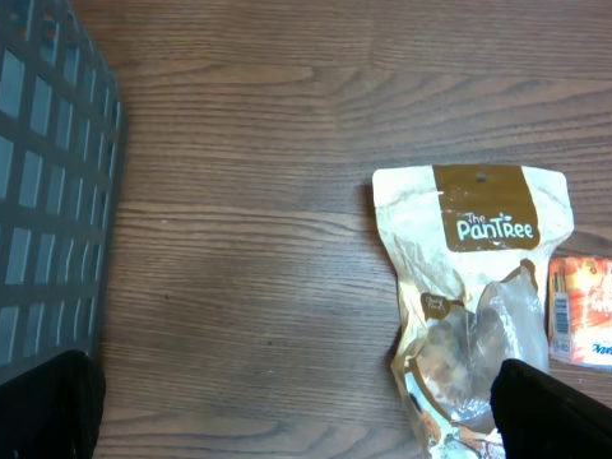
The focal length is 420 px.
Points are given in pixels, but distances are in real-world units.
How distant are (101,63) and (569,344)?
37.6 cm

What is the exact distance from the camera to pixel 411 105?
1.127 ft

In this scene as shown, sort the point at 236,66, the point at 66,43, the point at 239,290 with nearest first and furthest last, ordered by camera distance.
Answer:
the point at 66,43 → the point at 239,290 → the point at 236,66

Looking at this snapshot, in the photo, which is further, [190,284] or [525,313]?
[190,284]

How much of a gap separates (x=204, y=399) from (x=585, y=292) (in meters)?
0.291

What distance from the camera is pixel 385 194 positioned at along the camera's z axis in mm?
300

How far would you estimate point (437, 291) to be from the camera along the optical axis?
0.297m

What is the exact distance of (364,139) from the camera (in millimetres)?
339

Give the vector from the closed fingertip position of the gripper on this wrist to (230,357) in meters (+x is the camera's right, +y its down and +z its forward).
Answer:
(-0.055, 0.065, 0.223)

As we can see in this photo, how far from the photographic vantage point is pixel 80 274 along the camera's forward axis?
0.878 feet

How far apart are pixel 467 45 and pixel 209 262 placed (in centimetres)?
27.9

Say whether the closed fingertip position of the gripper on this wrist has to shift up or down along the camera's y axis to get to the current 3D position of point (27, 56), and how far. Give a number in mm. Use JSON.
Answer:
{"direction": "up", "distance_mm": 113}

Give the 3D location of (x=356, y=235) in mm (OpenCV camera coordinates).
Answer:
(39, 5, 330)

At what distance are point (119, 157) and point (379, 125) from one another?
21.0 centimetres

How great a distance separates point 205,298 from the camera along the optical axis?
324mm

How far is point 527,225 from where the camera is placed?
0.937ft

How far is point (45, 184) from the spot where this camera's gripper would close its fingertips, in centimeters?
18.3

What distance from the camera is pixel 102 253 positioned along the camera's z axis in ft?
1.001

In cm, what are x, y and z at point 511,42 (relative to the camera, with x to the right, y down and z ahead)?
(17.3, -15.7, 35.1)

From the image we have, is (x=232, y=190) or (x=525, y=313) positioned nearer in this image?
(x=525, y=313)

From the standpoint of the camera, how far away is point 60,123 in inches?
8.60

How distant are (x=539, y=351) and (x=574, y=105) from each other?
0.205m

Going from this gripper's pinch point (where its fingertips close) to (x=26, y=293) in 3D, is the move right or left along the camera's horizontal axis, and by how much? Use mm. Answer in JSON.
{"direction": "left", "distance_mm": 136}

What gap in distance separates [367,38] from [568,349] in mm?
286

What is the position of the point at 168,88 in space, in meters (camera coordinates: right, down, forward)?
(-0.116, -0.119, 0.345)

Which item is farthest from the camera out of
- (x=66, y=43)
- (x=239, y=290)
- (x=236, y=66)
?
(x=236, y=66)

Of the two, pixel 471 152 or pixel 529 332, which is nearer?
pixel 529 332
